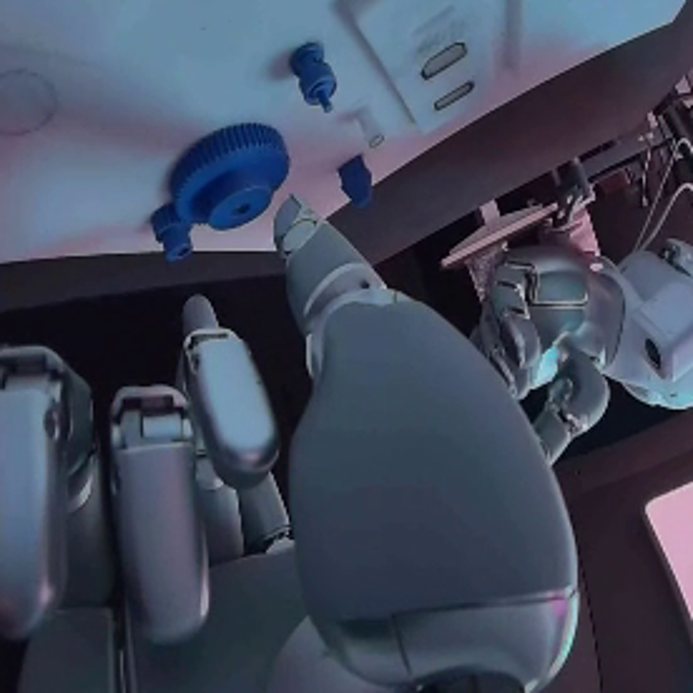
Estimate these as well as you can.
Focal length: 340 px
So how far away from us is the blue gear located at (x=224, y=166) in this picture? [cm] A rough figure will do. Seen from the camera, the blue gear located at (x=224, y=166) lies at a depth of 13 cm.
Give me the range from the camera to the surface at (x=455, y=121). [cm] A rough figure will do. The range from the camera to the surface at (x=455, y=121) is 22 cm.
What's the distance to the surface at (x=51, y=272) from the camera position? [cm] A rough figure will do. Seen from the camera, the surface at (x=51, y=272) lies at a depth of 14 cm.
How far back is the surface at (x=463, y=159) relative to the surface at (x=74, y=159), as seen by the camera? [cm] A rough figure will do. Along the optical axis, the surface at (x=463, y=159) lies beyond the surface at (x=74, y=159) by 22 cm.
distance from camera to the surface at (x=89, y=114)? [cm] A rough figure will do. The depth of the surface at (x=89, y=114) is 8 cm.
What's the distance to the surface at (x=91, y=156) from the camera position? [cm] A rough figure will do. The camera is separated from the surface at (x=91, y=156) by 10 cm.
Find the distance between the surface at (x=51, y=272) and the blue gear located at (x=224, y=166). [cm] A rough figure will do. Measured point to point, the surface at (x=51, y=272) and the blue gear located at (x=224, y=166) are 12 cm apart.
